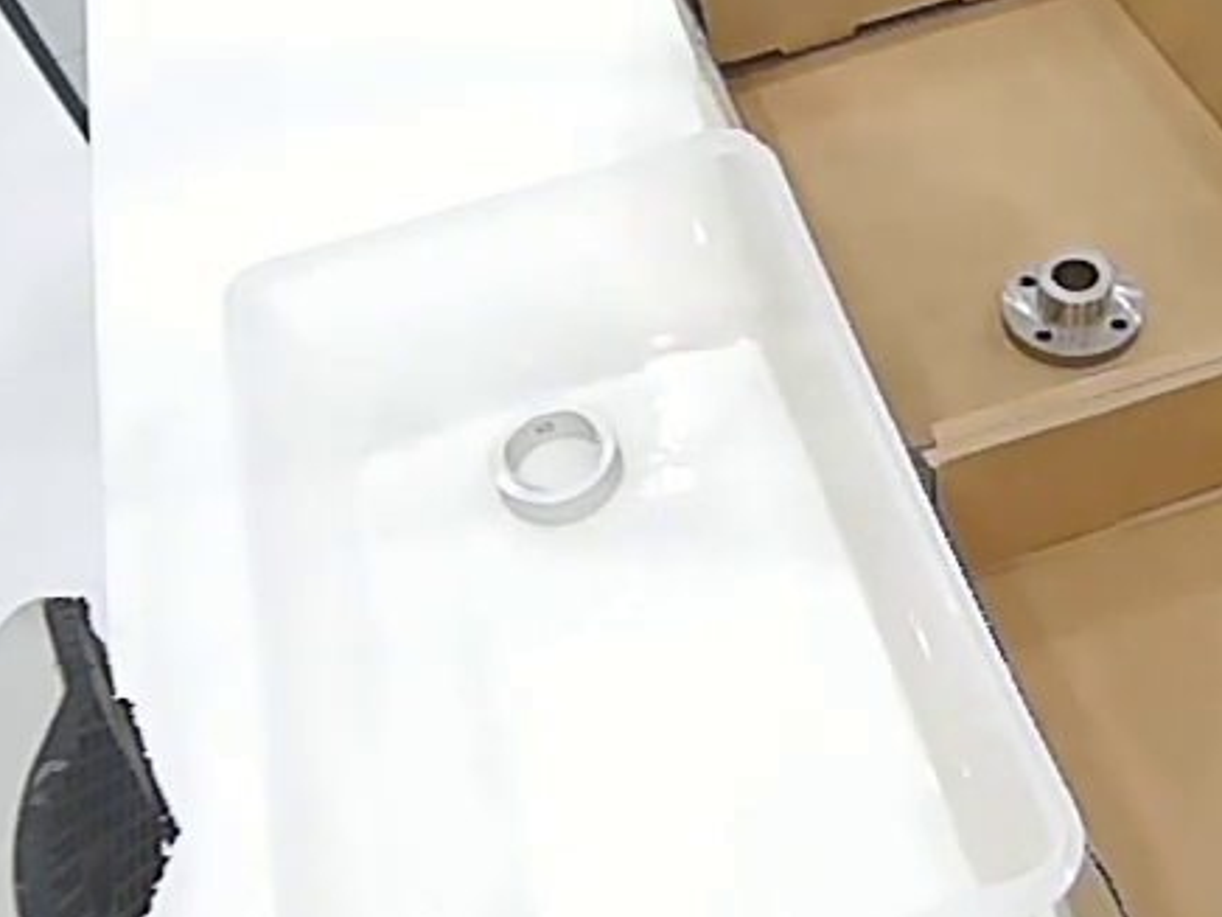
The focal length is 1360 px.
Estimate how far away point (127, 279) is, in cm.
61.2
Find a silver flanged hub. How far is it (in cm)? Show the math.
Pixel: (1074, 301)
Edges: (1001, 304), (1142, 304)
Apparent span = 1142 - 1001 = 141 px
True span ~ 5.5 cm
Distance from the camera = focal length * true span / apparent span = 1360 * 5.5 / 141 = 53.0 cm
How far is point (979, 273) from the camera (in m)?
0.565
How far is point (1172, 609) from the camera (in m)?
0.466
